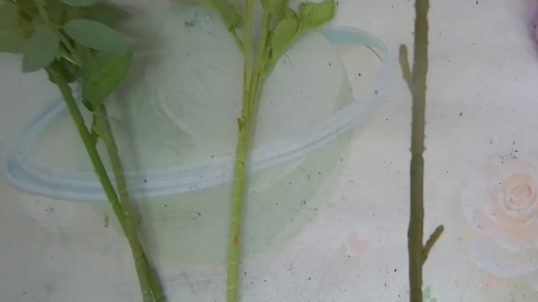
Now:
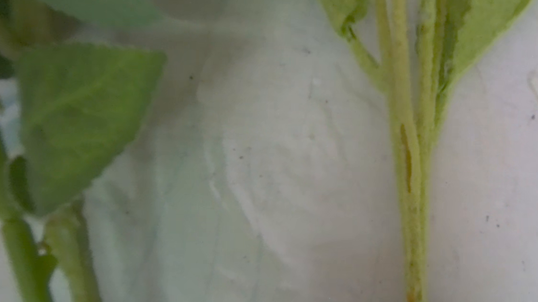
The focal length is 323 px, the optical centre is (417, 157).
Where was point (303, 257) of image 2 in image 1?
[196, 130]
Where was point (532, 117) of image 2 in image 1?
[284, 62]
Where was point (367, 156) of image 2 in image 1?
[217, 88]
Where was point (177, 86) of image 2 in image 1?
[137, 76]
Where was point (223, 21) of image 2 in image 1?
[152, 50]
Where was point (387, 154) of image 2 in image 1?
[225, 86]
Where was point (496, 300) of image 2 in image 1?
[280, 133]
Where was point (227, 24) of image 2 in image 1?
[154, 51]
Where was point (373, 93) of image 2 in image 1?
[216, 65]
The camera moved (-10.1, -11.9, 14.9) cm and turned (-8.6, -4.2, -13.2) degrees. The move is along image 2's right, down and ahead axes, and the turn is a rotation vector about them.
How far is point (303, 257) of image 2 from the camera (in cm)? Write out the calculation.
Same point in image 1: (196, 130)
Lens distortion: small, but non-square pixels can throw off triangulation
Depth ≈ 9.6 cm
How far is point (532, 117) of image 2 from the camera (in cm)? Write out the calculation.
Same point in image 1: (284, 62)
Lens distortion: small, but non-square pixels can throw off triangulation
Depth ≈ 10.2 cm
